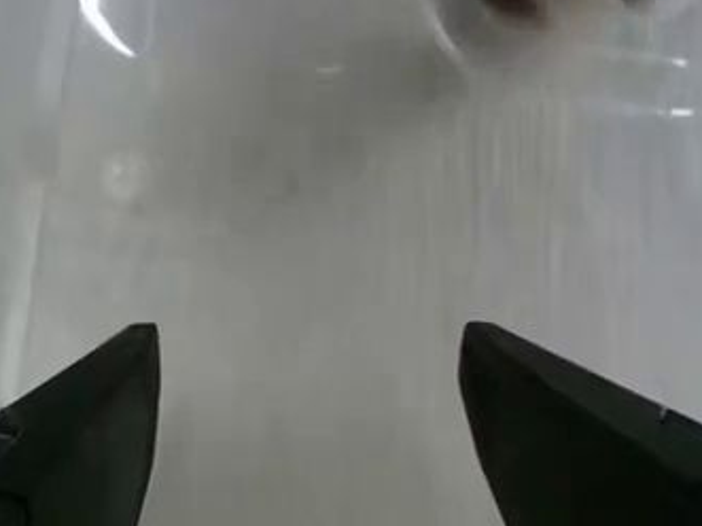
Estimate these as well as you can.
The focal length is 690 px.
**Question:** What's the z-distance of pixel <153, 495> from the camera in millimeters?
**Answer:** 172

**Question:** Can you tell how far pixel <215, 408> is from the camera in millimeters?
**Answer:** 182

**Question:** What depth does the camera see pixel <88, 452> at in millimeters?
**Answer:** 68

